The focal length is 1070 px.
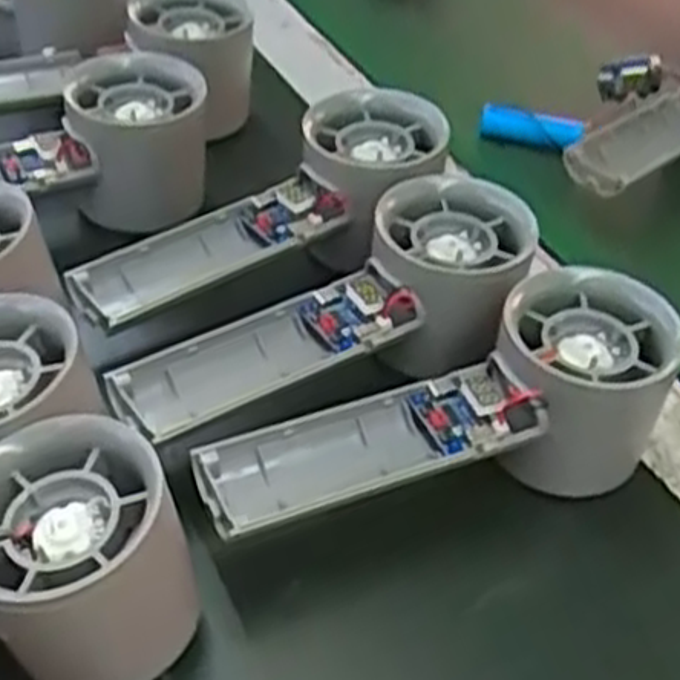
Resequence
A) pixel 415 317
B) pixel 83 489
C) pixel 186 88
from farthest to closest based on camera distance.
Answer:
pixel 186 88
pixel 415 317
pixel 83 489

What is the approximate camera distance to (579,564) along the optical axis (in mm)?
346

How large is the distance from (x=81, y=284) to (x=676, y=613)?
228mm

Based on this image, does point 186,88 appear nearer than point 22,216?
No

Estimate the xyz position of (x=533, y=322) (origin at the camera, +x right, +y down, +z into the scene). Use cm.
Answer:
(6.3, -0.6, 35.3)

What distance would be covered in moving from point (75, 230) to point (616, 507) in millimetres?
261

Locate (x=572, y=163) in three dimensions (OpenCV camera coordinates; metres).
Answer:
(0.101, -0.077, 0.470)

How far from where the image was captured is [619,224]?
563 millimetres

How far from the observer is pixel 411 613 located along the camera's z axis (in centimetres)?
32.8

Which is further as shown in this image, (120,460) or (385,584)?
(385,584)

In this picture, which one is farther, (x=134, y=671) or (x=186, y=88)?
(x=186, y=88)

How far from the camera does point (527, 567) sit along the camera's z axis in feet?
1.125

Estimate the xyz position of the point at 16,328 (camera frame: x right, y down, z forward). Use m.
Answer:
(-0.098, -0.003, 0.322)

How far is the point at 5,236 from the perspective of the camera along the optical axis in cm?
34.8

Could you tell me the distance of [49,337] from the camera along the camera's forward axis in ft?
1.057

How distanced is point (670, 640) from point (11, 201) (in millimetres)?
252

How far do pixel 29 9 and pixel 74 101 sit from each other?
0.386ft

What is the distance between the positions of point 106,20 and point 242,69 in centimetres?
9.5

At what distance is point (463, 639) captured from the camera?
32.1 centimetres

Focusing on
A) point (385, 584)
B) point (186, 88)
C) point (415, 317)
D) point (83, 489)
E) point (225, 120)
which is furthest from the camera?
point (225, 120)

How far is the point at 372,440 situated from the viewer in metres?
0.342

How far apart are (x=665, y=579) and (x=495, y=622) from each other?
61mm

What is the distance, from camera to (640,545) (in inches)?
13.96
